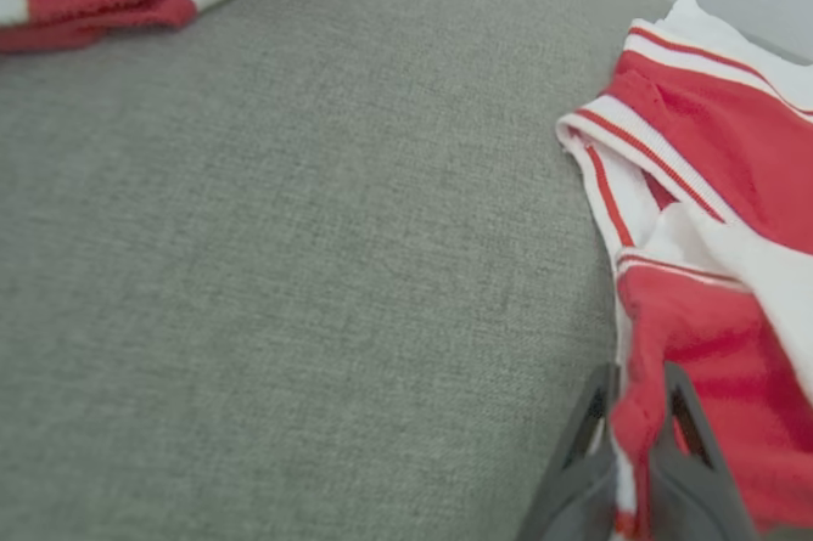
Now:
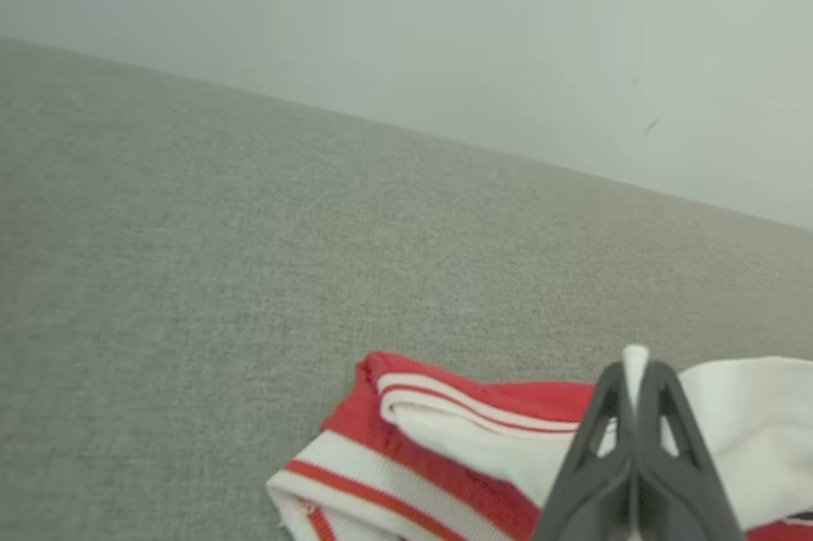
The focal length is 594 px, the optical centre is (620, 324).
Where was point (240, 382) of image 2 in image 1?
[534, 80]
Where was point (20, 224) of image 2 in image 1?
out of view
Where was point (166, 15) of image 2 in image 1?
out of view
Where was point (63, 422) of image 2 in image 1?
[418, 67]
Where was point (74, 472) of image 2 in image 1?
[427, 95]
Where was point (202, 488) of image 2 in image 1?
[512, 128]
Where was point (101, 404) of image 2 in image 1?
[442, 65]
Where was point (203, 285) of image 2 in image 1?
[505, 22]
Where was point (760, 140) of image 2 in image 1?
out of view
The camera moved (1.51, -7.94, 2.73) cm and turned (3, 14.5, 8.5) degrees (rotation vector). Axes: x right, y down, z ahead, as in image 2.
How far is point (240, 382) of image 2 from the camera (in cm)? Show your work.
Match in image 1: (534, 80)
Lens distortion: small
Without the rotation = (534, 80) rotated by (-3, -14.5, -8.5) degrees = (339, 126)
Disparity in y = 126 - 382 = -256 px
Pixels from centre = 126 - 324 = -198 px
Depth = (focal length * move down - pixels from centre * move ahead) / disparity = (594 * (-7.94) - (-198) * 2.73) / (-256) = (-4716.36 - (-540.54)) / (-256) = -4175.82 / (-256) = 16.3 cm
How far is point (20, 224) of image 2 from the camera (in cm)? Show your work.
Match in image 1: out of view, so can't triangulate
Depth by eye: about 17.0 cm
